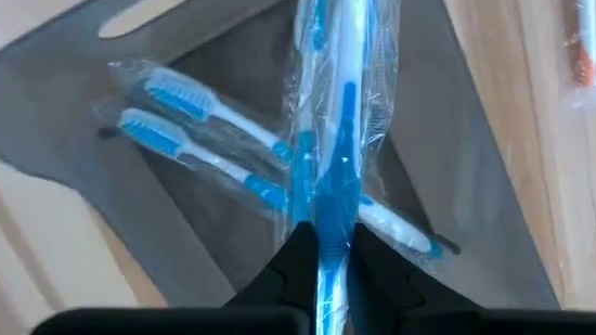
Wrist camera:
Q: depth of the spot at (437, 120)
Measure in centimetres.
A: 19.9 centimetres.
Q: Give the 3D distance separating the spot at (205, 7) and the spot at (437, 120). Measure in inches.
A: 5.4 inches.
